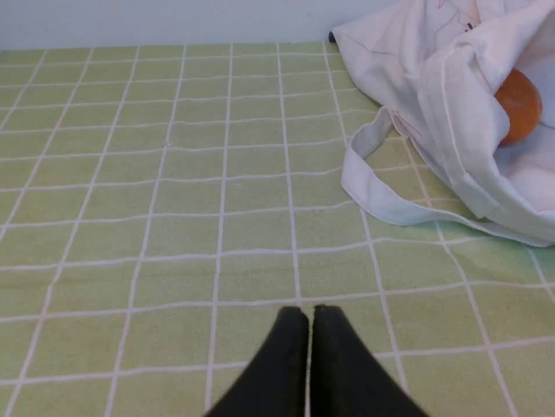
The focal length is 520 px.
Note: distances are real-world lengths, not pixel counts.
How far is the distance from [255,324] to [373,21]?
1.085ft

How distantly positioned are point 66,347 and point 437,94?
0.240m

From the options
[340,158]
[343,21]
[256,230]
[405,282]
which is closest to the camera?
[405,282]

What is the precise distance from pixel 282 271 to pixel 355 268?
0.044 meters

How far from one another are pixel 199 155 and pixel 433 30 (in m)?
0.201

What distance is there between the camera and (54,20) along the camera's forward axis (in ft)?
1.729

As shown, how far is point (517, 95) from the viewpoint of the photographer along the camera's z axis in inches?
14.14

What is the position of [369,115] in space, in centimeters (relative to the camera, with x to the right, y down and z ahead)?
(7.7, -7.8, 43.9)

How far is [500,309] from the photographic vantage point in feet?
0.930

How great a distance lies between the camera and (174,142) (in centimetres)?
41.5

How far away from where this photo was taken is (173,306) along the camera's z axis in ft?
0.966

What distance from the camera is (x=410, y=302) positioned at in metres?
0.290

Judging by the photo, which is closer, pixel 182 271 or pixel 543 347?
pixel 543 347

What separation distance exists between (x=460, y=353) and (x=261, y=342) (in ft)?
0.338

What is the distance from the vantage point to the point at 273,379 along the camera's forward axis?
0.084 m

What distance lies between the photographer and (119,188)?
0.374 meters

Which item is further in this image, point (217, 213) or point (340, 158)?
point (340, 158)

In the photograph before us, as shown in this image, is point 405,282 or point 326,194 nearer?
point 405,282

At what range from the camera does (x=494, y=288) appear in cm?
29.5

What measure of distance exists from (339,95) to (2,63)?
33.0 cm

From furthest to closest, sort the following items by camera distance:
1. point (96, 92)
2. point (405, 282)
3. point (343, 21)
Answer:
point (343, 21) > point (96, 92) > point (405, 282)

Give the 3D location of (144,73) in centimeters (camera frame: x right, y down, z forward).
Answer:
(-12.5, -12.7, 50.3)

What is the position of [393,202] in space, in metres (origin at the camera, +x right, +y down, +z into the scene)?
(0.074, -0.004, 0.329)
